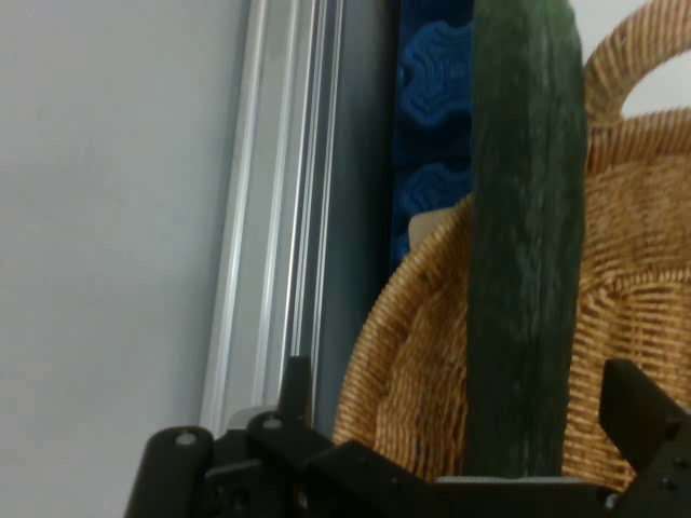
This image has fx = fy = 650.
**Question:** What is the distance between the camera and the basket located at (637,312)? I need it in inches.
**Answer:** 11.4

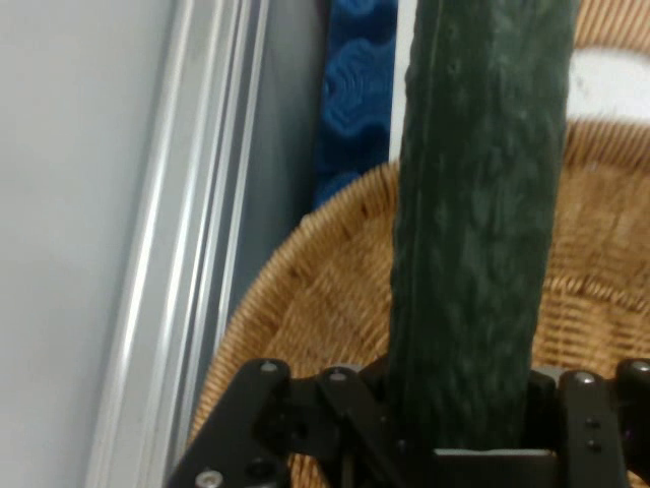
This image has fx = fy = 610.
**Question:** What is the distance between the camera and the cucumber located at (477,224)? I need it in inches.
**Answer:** 4.5

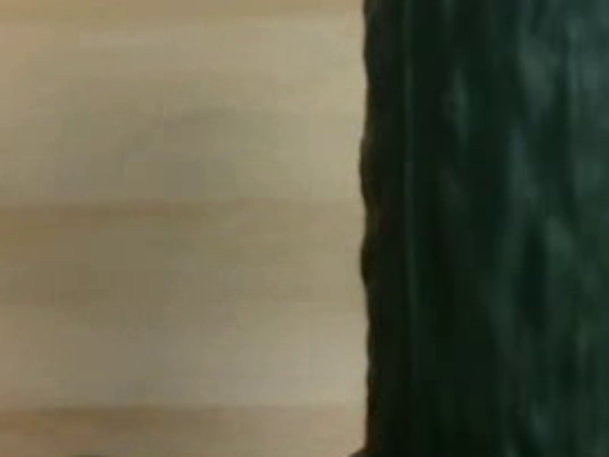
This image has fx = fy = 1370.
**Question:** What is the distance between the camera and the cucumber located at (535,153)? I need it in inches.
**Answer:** 4.6

